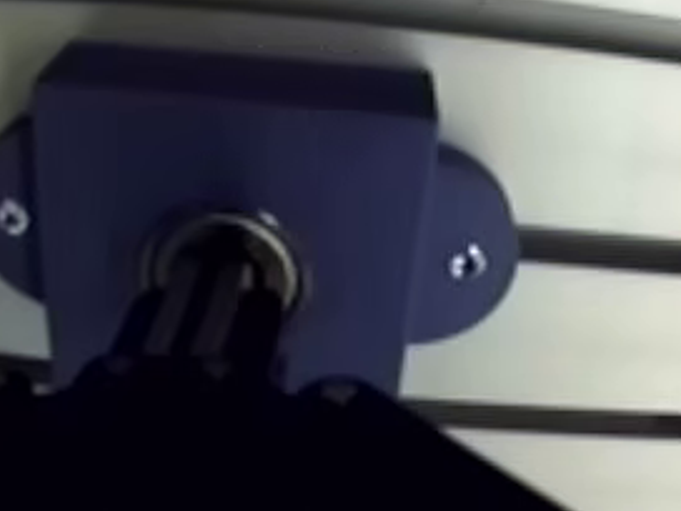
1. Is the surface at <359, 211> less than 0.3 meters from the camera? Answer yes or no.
yes
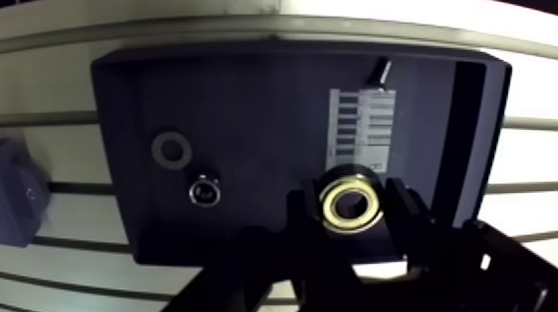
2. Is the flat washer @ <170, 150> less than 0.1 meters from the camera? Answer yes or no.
no
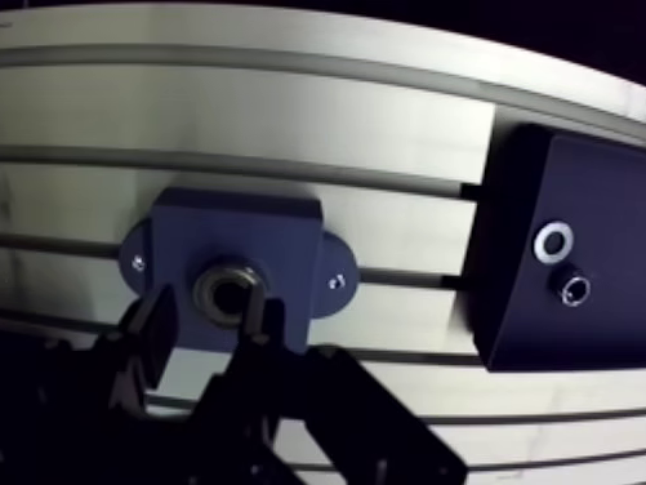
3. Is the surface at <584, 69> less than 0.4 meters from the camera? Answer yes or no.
yes
